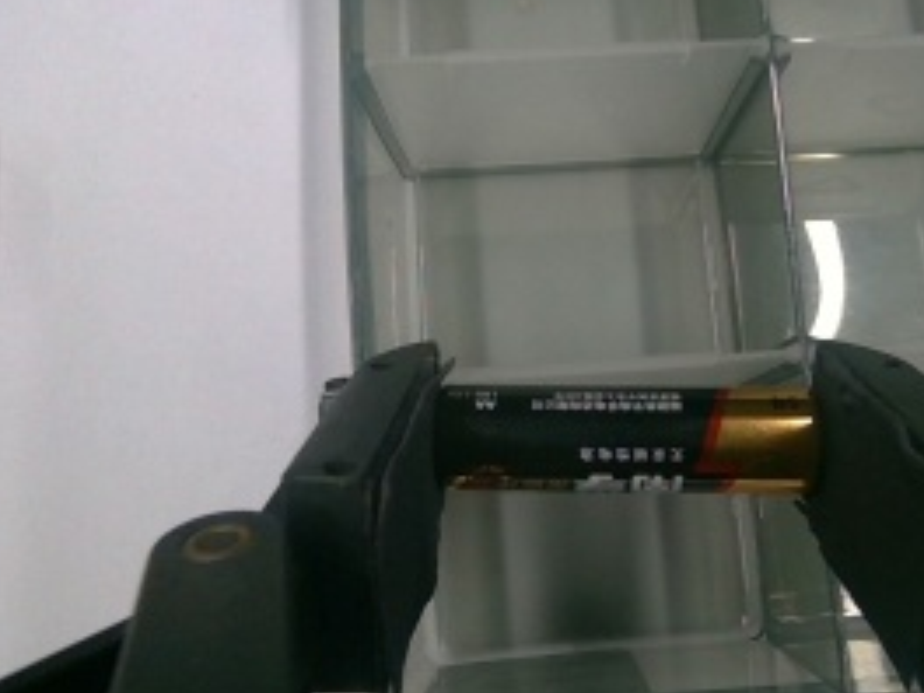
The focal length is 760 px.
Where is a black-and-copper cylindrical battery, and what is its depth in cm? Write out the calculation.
Pixel: (526, 439)
Endpoints: (626, 390), (626, 491)
Size in the image = 491 - 390 = 101 px
Real size: about 1.1 cm
Distance from the camera = focal length * real size / size in the image = 760 * 1.1 / 101 = 8.3 cm
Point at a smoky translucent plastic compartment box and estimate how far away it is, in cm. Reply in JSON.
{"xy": [726, 141], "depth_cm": 14.3}
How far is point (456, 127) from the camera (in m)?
0.134
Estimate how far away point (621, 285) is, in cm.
15.2
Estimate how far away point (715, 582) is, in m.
0.144
